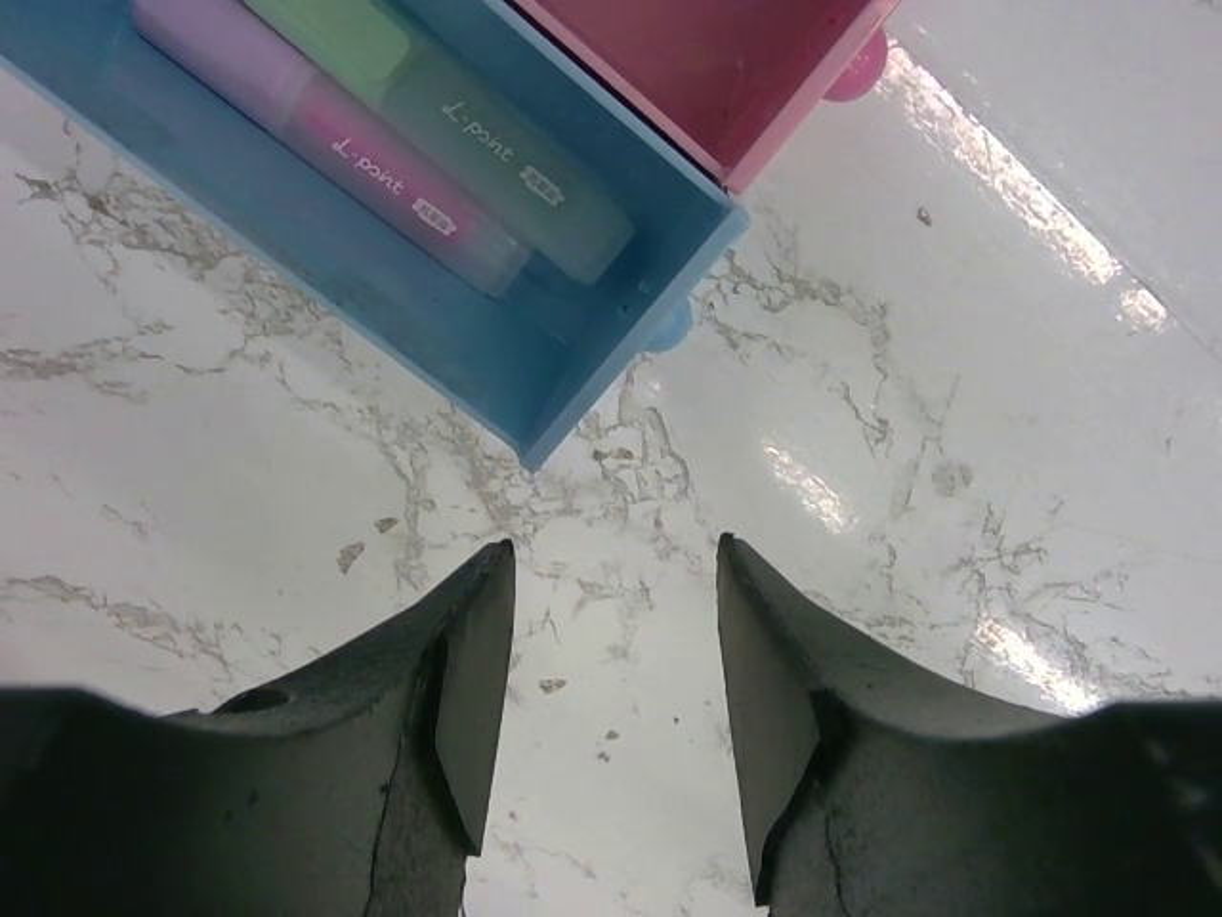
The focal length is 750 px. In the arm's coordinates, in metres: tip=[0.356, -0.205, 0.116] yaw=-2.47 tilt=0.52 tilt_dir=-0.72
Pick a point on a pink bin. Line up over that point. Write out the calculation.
Pink bin: at (722, 75)
Spot straight below the gripper: (650, 405)
Offset right in the picture ≈ 0.019 m
Offset up in the picture ≈ 0.096 m
Picture right, in the arm's axes = (cos(yaw), sin(yaw)) = (cos(-2.47), sin(-2.47)) = (-0.783, -0.622)
Picture up, in the arm's axes = (-sin(yaw), cos(yaw)) = (0.622, -0.783)
Move = offset right · picture right + offset up · picture up = 0.019 · (-0.783, -0.622) + 0.096 · (0.622, -0.783) = (0.045, -0.087) m
Target = tip + move = (0.356, -0.205) + (0.045, -0.087) = (0.401, -0.292) m
Length of the move = √(0.045² + (-0.087)²) = 0.098 m
Lined up to begin with (within 0.02 m)? 0.098 ≥ 0.02, so no
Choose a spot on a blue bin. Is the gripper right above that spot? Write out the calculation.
Blue bin: at (524, 358)
Spot straight below the gripper: (650, 405)
Offset right in the picture ≈ -0.032 m
Offset up in the picture ≈ 0.024 m
Picture right, in the arm's axes = (cos(yaw), sin(yaw)) = (cos(-2.47), sin(-2.47)) = (-0.783, -0.622)
Picture up, in the arm's axes = (-sin(yaw), cos(yaw)) = (0.622, -0.783)
Move = offset right · picture right + offset up · picture up = -0.032 · (-0.783, -0.622) + 0.024 · (0.622, -0.783) = (0.040, 0.001) m
Target = tip + move = (0.356, -0.205) + (0.040, 0.001) = (0.396, -0.204) m
Length of the move = √(0.040² + 0.001²) = 0.040 m
Lined up (within 0.02 m)? 0.040 ≥ 0.02, so no
